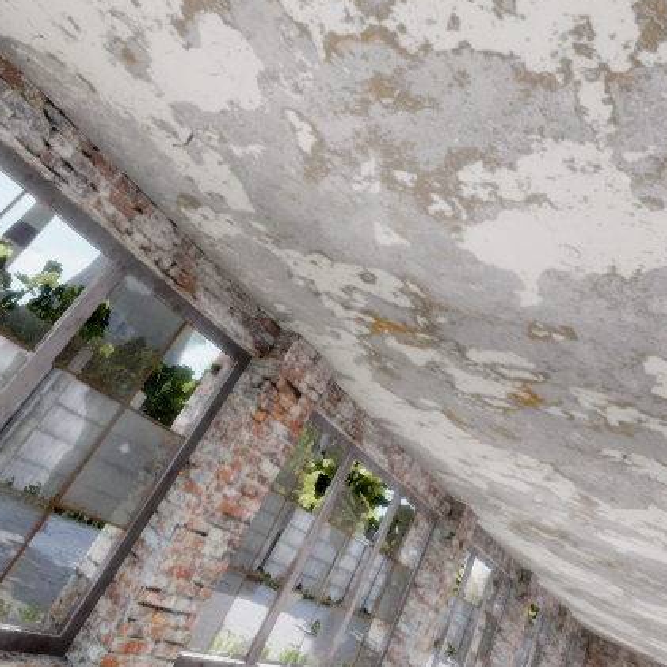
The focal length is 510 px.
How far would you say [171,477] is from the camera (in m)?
3.86

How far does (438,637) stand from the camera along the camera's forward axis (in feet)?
139

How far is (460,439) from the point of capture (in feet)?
14.8

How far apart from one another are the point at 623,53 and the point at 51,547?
15974 mm

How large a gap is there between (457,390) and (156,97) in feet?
8.24

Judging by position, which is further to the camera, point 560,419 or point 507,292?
point 560,419

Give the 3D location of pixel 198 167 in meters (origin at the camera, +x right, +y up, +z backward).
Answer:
(-0.66, 0.84, -2.54)

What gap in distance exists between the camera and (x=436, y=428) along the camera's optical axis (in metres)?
4.57

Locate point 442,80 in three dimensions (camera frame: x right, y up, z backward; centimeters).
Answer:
(32, 73, -137)

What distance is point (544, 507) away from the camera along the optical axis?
520 centimetres

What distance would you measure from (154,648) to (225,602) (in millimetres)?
15802

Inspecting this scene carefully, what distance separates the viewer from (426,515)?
7.03m

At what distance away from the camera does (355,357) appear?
3.93 m

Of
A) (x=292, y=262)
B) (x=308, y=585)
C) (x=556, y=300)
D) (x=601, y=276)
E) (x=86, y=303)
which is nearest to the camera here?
(x=601, y=276)

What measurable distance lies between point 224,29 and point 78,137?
5.19ft

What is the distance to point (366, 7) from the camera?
130 centimetres

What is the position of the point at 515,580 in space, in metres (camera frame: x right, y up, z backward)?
(3.67, -4.87, -10.21)

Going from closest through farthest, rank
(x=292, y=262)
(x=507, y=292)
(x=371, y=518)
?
(x=507, y=292) < (x=292, y=262) < (x=371, y=518)

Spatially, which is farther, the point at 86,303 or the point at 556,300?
the point at 86,303

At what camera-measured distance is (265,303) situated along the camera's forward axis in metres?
3.87

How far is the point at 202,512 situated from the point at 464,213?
113 inches

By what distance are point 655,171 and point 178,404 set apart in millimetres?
23885

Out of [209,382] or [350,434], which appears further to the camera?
[350,434]
